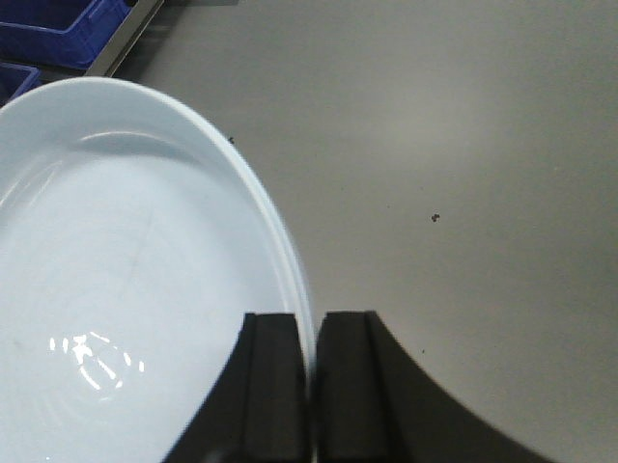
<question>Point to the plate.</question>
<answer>(x=126, y=270)</answer>
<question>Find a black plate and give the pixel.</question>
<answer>I can't answer that: there isn't a black plate in the photo.</answer>
